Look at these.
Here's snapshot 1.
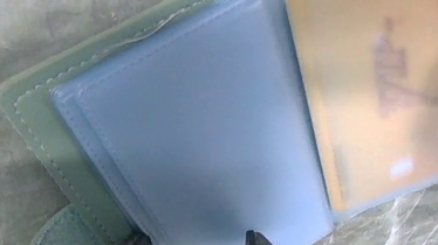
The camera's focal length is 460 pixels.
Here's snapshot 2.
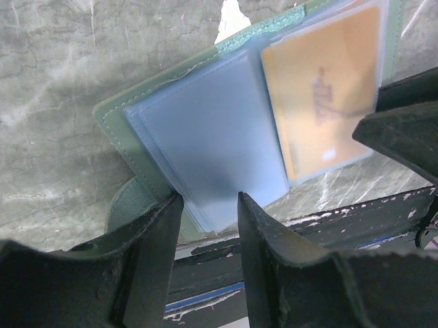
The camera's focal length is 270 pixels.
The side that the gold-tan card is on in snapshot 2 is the right.
